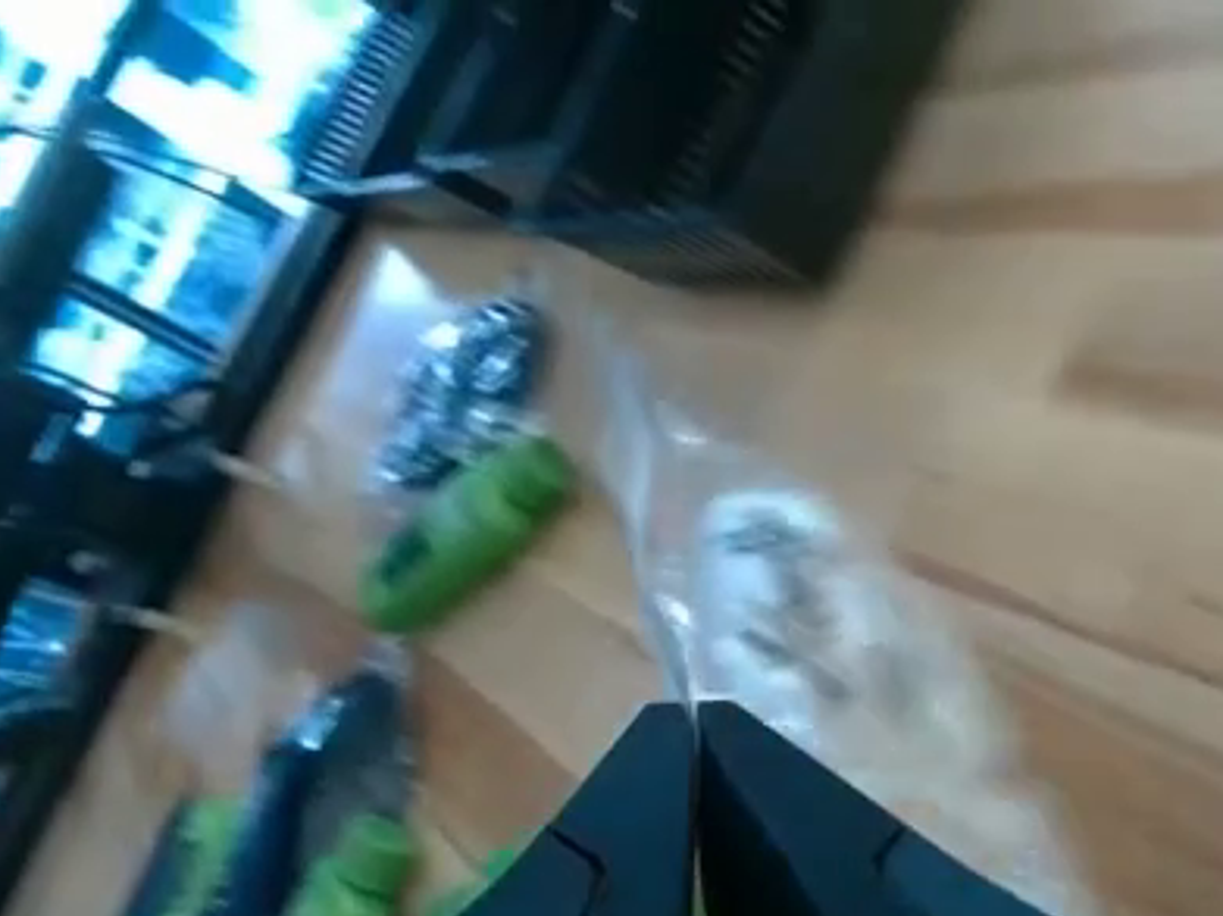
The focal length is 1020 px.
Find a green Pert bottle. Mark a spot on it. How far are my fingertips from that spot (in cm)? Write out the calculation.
Where the fingertips would meet: pixel (708, 736), depth ≈ 10.9 cm
Green Pert bottle: pixel (480, 520), depth ≈ 34.8 cm
Ahead = object depth - fingertip depth = 34.8 - 10.9 = 23.9 cm
Right of the fingertips ≈ -5.5 cm
Down from the fingertips ≈ -3.3 cm
Distance = sqrt(ahead^2 + right^2 + down^2) = sqrt(23.9^2 + (-5.5)^2 + (-3.3)^2) = 24.7 cm
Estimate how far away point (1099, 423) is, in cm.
21.9
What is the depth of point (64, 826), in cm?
60.4
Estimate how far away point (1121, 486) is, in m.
0.210
